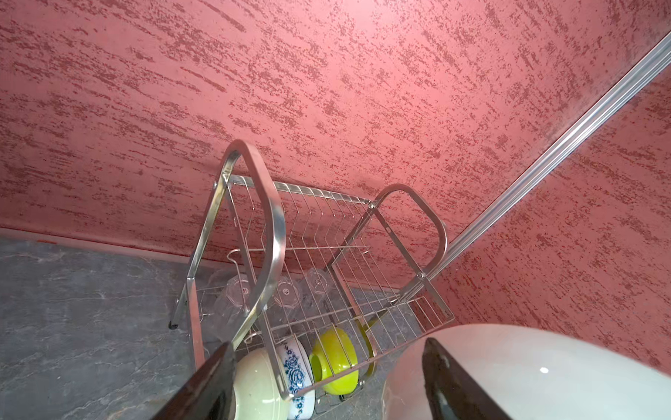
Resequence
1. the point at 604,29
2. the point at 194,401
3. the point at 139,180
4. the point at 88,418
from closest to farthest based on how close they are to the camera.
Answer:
the point at 194,401, the point at 88,418, the point at 139,180, the point at 604,29

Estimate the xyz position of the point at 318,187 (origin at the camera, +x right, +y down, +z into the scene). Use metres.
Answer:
(-0.039, -0.047, 0.565)

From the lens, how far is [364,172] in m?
0.572

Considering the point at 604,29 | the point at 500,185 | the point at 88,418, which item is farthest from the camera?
the point at 500,185

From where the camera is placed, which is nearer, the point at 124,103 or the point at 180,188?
the point at 124,103

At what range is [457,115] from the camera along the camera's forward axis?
1.772ft

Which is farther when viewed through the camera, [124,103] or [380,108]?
[380,108]

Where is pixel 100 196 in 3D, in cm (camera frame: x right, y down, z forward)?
(-44.1, -2.4, 45.4)

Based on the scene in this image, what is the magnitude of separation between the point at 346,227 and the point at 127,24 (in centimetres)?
54.0

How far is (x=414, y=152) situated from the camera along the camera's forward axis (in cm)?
57.5

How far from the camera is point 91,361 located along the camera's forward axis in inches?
14.77

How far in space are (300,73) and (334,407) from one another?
0.611m

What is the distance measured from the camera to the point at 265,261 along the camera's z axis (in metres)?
0.198

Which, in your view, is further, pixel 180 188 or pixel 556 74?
pixel 556 74

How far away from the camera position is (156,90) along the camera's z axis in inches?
14.62

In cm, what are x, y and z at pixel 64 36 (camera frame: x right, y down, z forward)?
(-34.9, -20.8, 31.1)

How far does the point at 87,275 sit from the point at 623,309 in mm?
1092

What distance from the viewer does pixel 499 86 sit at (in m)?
0.524

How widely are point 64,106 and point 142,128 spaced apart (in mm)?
95

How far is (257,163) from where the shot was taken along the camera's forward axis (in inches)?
8.81

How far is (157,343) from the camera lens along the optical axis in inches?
17.13

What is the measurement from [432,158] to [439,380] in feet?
1.899

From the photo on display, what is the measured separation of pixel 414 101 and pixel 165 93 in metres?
0.431
